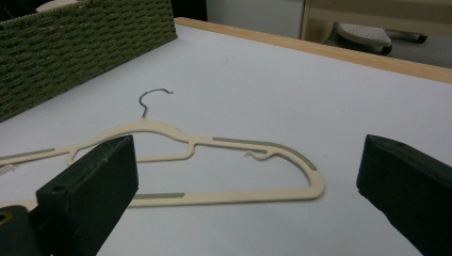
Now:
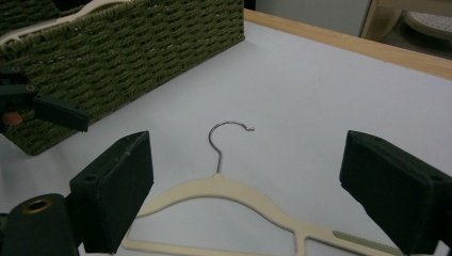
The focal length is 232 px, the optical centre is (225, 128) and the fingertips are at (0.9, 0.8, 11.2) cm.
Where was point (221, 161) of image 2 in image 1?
[146, 111]
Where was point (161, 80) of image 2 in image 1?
[106, 68]
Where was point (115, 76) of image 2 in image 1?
[64, 61]
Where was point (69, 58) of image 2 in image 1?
[24, 44]
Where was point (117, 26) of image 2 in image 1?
[64, 21]
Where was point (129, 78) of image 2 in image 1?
[77, 64]
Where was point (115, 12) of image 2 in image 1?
[61, 11]
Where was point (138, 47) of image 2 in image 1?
[82, 39]
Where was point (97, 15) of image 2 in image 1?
[46, 12]
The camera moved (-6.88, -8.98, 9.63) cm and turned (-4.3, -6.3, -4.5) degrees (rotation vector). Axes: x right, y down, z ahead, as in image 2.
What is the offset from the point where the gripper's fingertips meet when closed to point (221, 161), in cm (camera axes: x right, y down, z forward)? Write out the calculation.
In image 1: (146, 111)
Lens distortion: small
Without the rotation = (146, 111) rotated by (4.3, 6.3, 4.5) degrees = (175, 89)
Shift in y = 89 - 161 = -72 px
Pixels from centre = 89 - 128 = -39 px
Depth = (focal length · move down - pixels from centre · move ahead) / shift = (232 · (-8.98) - (-39) · 9.63) / (-72) = (-2083.36 - (-375.57)) / (-72) = -1707.79 / (-72) = 23.7 cm
Right of the camera = (x - centre x) · depth / focal length = (221 - 225) · 23.7 / 232 = -0.4 cm
Down from the camera = (y - centre y) · depth / focal length = (161 - 128) · 23.7 / 232 = 3.4 cm
From the fingertips = (right, down, depth) - fingertips = (-0.4, 3.4, 23.7) - (0.9, 0.8, 11.2) = (-1.3, 2.6, 12.5) cm
Between the fingers? no
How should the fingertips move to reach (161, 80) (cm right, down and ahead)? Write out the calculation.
In image 1: (106, 68)
Lens distortion: small
Without the rotation = (106, 68) rotated by (4.3, 6.3, 4.5) degrees = (140, 44)
Shift in y = 44 - 80 = -36 px
Pixels from centre = 44 - 128 = -84 px
Depth = (focal length · move down - pixels from centre · move ahead) / shift = (232 · (-8.98) - (-84) · 9.63) / (-36) = (-2083.36 - (-808.92)) / (-36) = -1274.44 / (-36) = 35.4 cm
Right of the camera = (x - centre x) · depth / focal length = (161 - 225) · 35.4 / 232 = -9.8 cm
Down from the camera = (y - centre y) · depth / focal length = (80 - 128) · 35.4 / 232 = -7.3 cm
From the fingertips = (right, down, depth) - fingertips = (-9.8, -7.3, 35.4) - (0.9, 0.8, 11.2) = (-10.7, -8.1, 24.2) cm
Between the fingers? no
